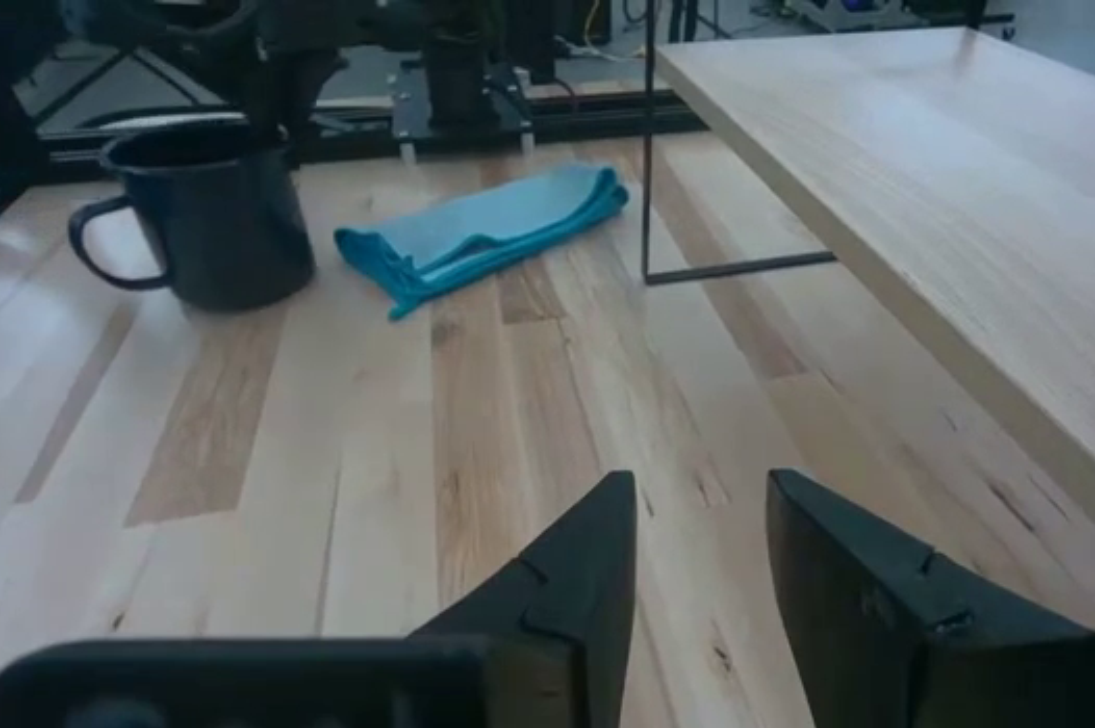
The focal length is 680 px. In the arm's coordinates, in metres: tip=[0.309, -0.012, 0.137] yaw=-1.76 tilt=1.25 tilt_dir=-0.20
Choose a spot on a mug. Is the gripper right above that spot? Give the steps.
Mug: at (196, 209)
Going straight down, the gripper lands: below the picture
Offset right in the picture ≈ -0.256 m
Offset up in the picture ≈ 0.279 m
Picture right, in the arm's axes = (cos(yaw), sin(yaw)) = (cos(-1.76), sin(-1.76)) = (-0.188, -0.982)
Picture up, in the arm's axes = (-sin(yaw), cos(yaw)) = (0.982, -0.188)
Move = offset right * picture right + offset up * picture up = -0.256 * (-0.188, -0.982) + 0.279 * (0.982, -0.188) = (0.322, 0.199) m
New position = tip + move = (0.309, -0.012) + (0.322, 0.199) = (0.631, 0.187) m
Length of the move = sqrt(0.322^2 + 0.199^2) = 0.379 m
Lined up (within 0.02 m)? 0.379 >= 0.02, so no
